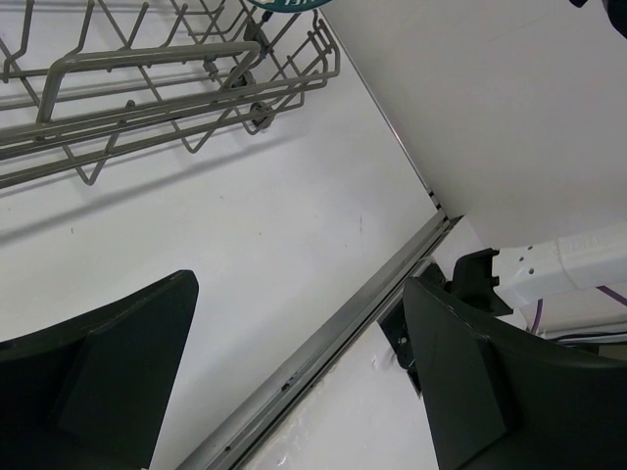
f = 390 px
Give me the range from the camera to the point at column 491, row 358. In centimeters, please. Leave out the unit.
7.6
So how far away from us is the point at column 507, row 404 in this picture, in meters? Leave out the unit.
0.069
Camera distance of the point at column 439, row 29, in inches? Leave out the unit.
26.9
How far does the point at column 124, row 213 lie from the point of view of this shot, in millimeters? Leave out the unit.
370
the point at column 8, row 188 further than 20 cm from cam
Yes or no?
yes
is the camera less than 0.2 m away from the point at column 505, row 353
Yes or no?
yes
